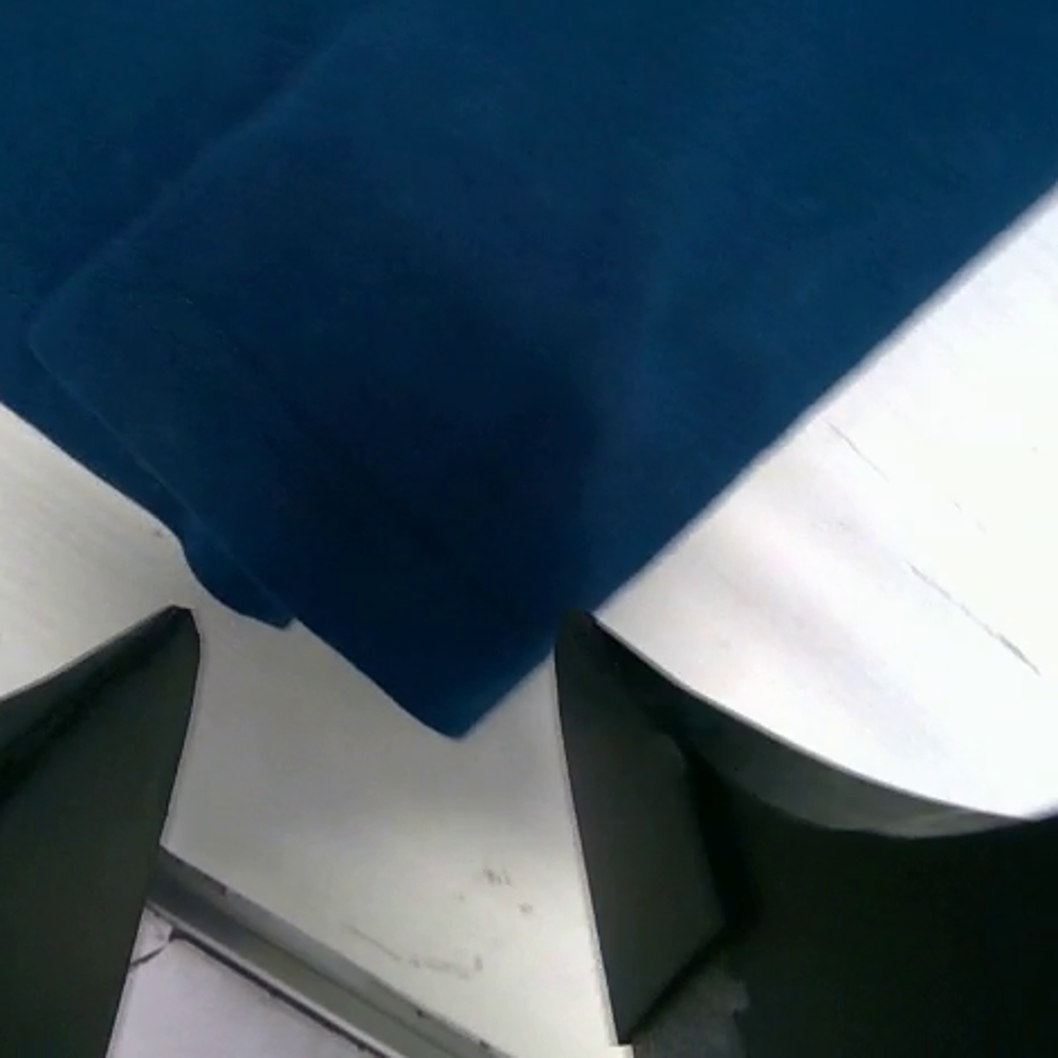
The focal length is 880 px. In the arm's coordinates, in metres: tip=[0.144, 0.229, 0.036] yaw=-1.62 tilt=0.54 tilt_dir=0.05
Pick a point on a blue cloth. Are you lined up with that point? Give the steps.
Blue cloth: pixel (423, 288)
Spot straight below the gripper: (377, 616)
Gap right in the image ≈ 0.006 m
Gap up in the image ≈ 0.055 m
Image right, in the arm's axes = (cos(yaw), sin(yaw)) = (cos(-1.62), sin(-1.62)) = (-0.049, -0.999)
Image up, in the arm's axes = (-sin(yaw), cos(yaw)) = (0.999, -0.049)
Move = gap right · image right + gap up · image up = 0.006 · (-0.049, -0.999) + 0.055 · (0.999, -0.049) = (0.055, -0.009) m
New position = tip + move = (0.144, 0.229) + (0.055, -0.009) = (0.199, 0.220) m
Length of the move = √(0.055² + (-0.009)²) = 0.056 m
Lined up (within 0.02 m)? 0.056 ≥ 0.02, so no
